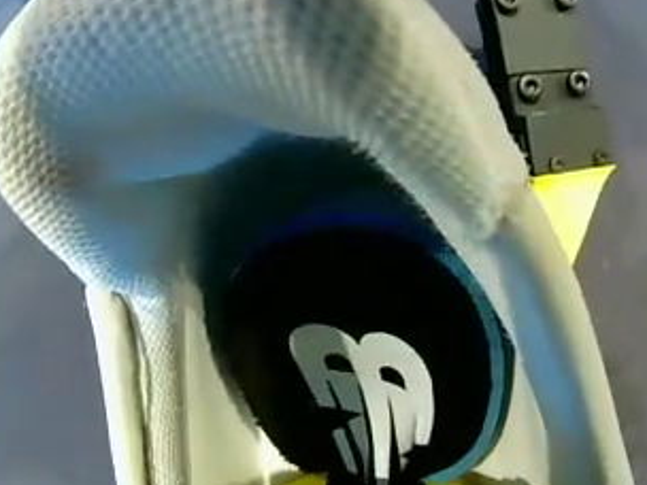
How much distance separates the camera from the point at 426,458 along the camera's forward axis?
9.5 cm

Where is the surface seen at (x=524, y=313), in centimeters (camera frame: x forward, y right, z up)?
(6.7, 3.3, -1.1)

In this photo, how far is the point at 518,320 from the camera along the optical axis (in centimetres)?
6.8

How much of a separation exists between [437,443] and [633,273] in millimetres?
85

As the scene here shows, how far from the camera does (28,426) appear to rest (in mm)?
164

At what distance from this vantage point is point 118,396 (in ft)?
0.281

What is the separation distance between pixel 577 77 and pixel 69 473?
0.226m

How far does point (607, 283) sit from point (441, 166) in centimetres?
9.4

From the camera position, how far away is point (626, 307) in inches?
4.59

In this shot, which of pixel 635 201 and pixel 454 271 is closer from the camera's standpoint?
pixel 454 271

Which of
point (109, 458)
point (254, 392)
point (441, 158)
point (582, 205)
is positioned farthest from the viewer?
point (109, 458)

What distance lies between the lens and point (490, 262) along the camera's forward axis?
0.221 ft

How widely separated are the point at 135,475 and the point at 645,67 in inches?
8.02

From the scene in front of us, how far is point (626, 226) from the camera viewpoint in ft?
0.396

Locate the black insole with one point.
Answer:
(358, 358)

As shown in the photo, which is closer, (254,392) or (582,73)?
(582,73)

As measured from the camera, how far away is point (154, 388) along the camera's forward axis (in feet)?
0.292

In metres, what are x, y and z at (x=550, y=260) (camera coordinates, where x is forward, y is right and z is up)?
(0.063, 0.035, -0.002)
